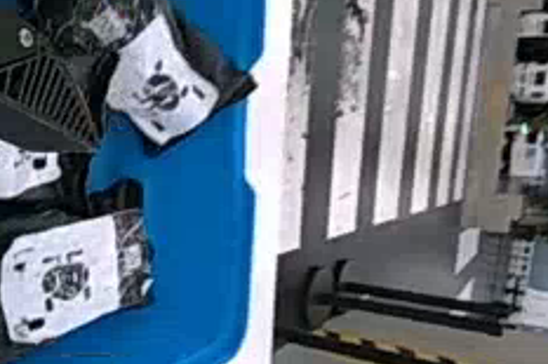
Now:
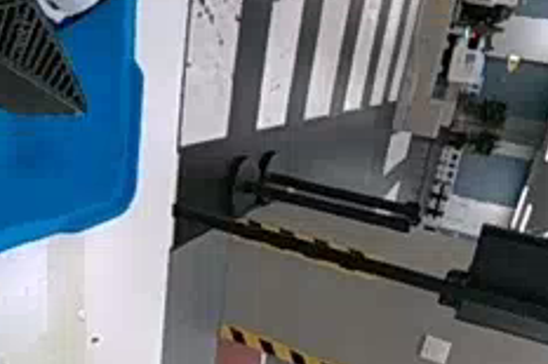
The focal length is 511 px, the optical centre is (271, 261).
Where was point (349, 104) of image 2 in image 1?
[416, 206]
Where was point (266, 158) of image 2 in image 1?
[339, 266]
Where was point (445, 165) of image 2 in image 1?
[518, 259]
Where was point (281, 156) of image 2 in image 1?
[354, 263]
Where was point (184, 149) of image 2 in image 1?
hidden
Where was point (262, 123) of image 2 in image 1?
[332, 232]
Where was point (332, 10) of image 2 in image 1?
[392, 120]
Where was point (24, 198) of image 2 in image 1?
[121, 351]
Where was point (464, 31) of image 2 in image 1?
[520, 128]
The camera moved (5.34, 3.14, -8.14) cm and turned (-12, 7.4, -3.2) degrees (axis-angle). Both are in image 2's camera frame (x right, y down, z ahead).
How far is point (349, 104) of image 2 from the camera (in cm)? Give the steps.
Same point in image 1: (416, 206)
Lens distortion: small
Corrected for the turn = (416, 206) rotated by (12, -7.4, 3.2) degrees = (357, 103)
Disparity in x = 357 - 349 = 8 px, too small to triangulate
Depth ~ 423.0 cm
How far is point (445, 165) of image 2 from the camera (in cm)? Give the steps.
Same point in image 1: (518, 259)
Lens distortion: small
Corrected for the turn = (518, 259) rotated by (12, -7.4, 3.2) degrees = (447, 165)
Disparity in x = 447 - 445 = 2 px, too small to triangulate
Depth ~ 1313.8 cm
